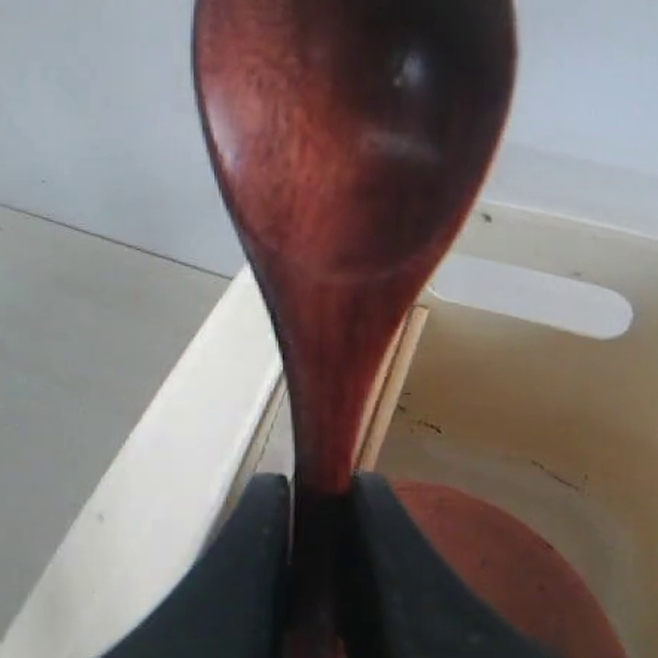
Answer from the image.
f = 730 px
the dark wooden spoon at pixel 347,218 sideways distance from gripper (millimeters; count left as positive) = -3
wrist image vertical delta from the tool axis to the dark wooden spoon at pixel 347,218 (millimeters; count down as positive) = -53
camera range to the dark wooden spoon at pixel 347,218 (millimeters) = 95
